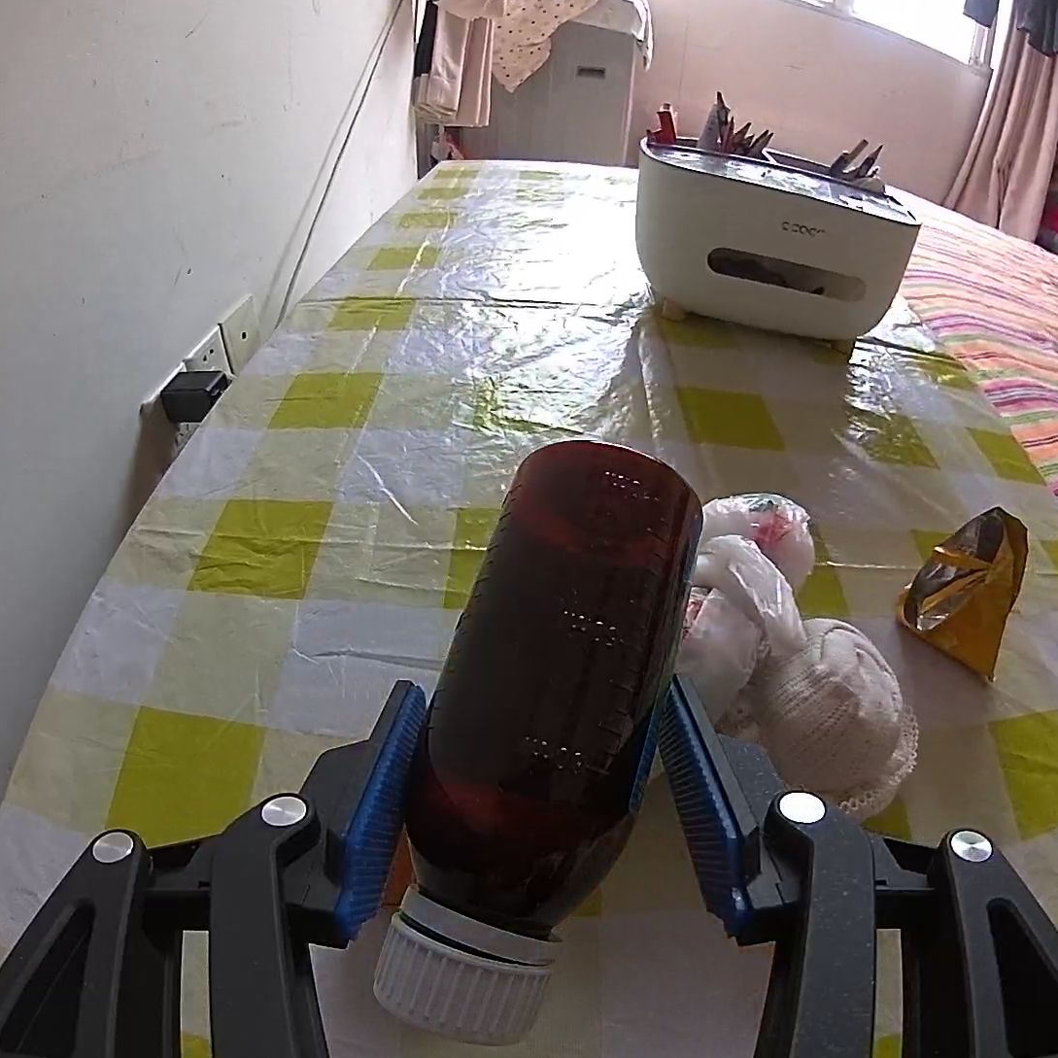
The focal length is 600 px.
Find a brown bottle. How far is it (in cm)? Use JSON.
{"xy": [532, 762], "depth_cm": 8.8}
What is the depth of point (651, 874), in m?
0.161
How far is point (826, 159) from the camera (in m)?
1.963
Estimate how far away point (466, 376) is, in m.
0.335
